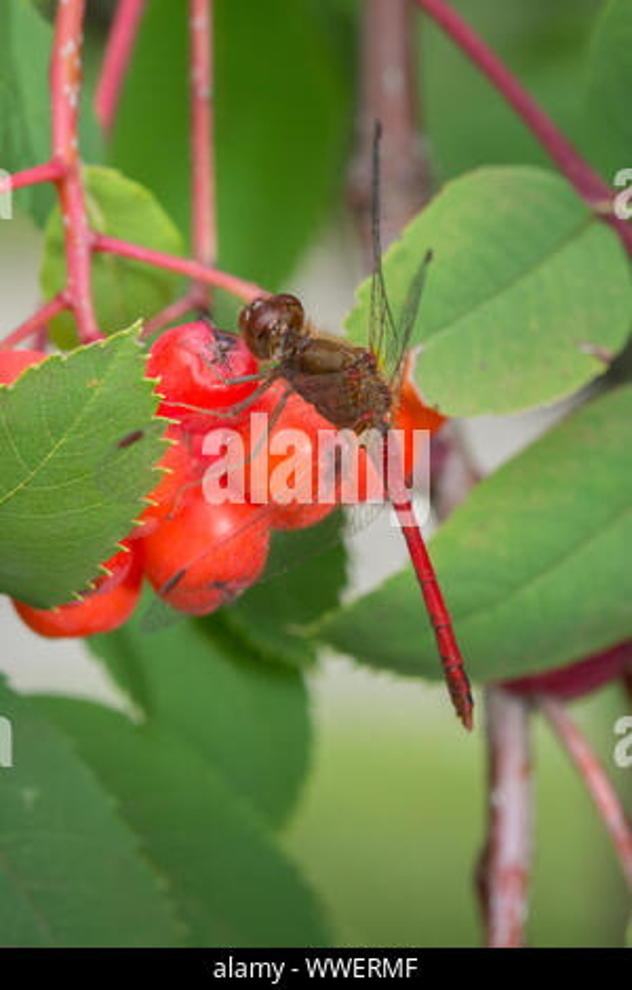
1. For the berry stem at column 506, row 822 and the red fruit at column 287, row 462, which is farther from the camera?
berry stem
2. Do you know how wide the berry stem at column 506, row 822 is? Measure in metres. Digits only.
0.003
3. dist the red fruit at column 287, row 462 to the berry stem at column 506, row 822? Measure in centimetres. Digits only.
6.4
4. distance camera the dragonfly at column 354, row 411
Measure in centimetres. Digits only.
12.2
